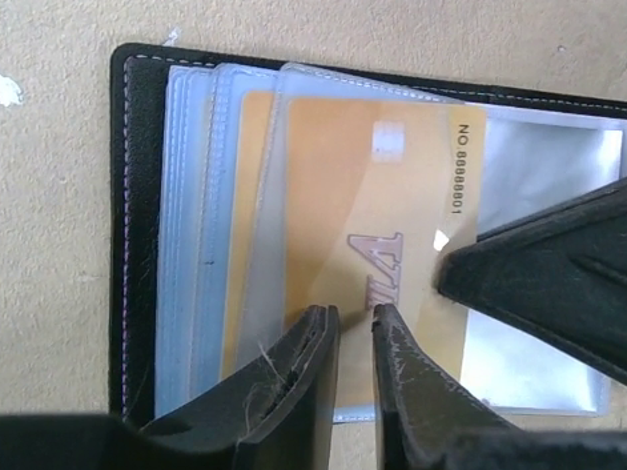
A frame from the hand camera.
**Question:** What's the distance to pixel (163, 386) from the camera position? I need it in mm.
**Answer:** About 152 mm.

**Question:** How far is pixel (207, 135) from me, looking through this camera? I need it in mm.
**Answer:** About 140 mm.

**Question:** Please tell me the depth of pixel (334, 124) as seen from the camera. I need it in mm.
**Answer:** About 144 mm.

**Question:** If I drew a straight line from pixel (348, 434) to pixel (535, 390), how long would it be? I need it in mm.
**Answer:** About 62 mm.

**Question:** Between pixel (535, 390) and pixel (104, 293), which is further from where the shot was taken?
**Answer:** Pixel (535, 390).

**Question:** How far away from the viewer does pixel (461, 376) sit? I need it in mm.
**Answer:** About 167 mm.

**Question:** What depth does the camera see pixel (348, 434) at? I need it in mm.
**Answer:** About 178 mm.

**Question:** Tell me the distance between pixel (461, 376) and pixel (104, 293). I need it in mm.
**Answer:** About 101 mm.

